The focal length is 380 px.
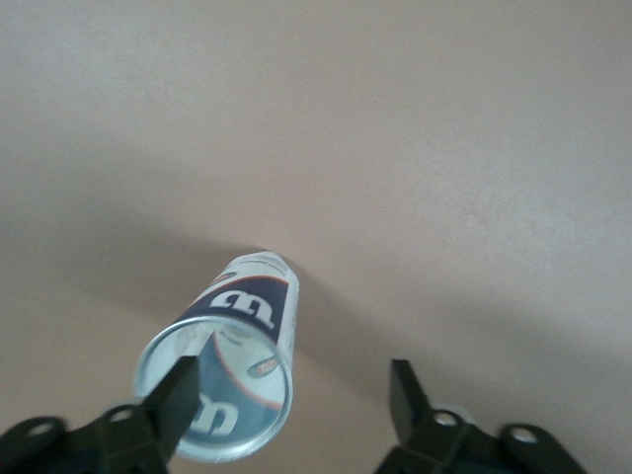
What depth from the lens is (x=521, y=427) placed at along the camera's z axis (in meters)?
0.104

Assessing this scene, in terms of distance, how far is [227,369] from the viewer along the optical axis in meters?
0.189

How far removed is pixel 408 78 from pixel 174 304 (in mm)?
318

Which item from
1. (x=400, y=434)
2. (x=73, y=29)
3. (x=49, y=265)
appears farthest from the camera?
(x=49, y=265)

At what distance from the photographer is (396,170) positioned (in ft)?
1.221

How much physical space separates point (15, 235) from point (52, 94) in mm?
142

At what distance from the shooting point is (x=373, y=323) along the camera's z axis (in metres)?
0.394

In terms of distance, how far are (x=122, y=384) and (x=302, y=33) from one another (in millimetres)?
393

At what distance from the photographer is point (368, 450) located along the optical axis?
0.415m

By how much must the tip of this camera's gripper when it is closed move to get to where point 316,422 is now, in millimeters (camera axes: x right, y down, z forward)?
(8, 132, 244)

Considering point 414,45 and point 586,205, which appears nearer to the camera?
point 414,45

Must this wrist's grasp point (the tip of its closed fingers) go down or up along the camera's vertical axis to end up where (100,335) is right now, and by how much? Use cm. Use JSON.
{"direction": "down", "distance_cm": 3.4}

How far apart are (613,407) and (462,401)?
167 millimetres

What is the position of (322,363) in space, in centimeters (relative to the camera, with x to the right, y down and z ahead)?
(0.3, 12.8, 39.9)

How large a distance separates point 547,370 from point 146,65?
1.664ft

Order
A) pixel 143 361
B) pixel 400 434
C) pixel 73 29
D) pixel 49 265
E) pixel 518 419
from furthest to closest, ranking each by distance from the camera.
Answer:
pixel 518 419, pixel 49 265, pixel 73 29, pixel 143 361, pixel 400 434

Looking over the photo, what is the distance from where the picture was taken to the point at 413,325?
1.297ft

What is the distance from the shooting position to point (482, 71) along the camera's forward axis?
1.180 ft

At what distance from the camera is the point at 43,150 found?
361 millimetres

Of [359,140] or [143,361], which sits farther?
[359,140]

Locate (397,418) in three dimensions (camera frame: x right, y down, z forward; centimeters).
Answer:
(2.9, 6.5, 14.0)

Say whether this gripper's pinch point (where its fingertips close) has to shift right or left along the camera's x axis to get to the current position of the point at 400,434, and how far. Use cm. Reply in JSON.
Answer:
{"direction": "right", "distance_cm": 3.9}

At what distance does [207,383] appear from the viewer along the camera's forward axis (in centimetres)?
18.4

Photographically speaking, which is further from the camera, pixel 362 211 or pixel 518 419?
pixel 518 419

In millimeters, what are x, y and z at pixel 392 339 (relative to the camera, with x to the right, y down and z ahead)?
(76, 102, 397)

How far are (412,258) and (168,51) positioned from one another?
0.996ft

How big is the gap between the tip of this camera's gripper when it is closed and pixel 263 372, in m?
0.030
